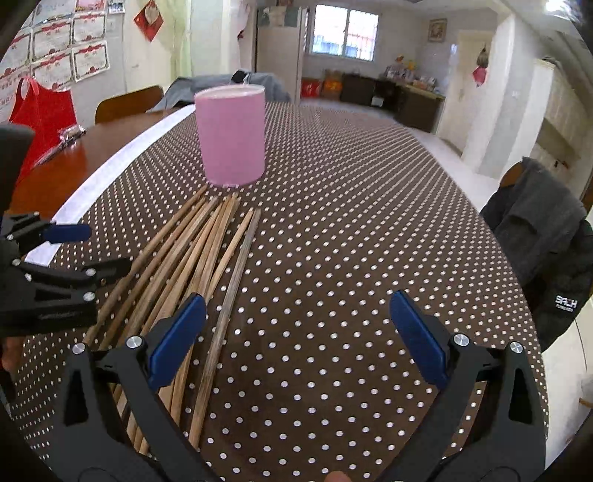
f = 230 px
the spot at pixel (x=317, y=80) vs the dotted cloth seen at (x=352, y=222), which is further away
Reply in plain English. Out of the spot at pixel (x=317, y=80) and the dotted cloth seen at (x=352, y=222), the one further from the camera is the spot at pixel (x=317, y=80).
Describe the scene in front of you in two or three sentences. A table with a brown, white-dotted cover fills most of the view, with a bundle of wooden sticks and a pink cylindrical container on it. Black gripper parts with blue tips reach in from the edges. Behind the table is a bright room with a window, a dark cabinet or counter, and dark clothing draped over a chair on the right.
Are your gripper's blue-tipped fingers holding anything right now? No, nothing is held.
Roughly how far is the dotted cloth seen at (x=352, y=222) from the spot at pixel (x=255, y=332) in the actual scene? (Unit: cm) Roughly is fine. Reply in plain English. Measured point to point, the dotted cloth seen at (x=352, y=222) and the spot at pixel (x=255, y=332) are 15 cm apart.
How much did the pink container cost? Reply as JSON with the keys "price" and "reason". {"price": null, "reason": "The photo shows no price for the pink container, so I can't tell what it cost."}
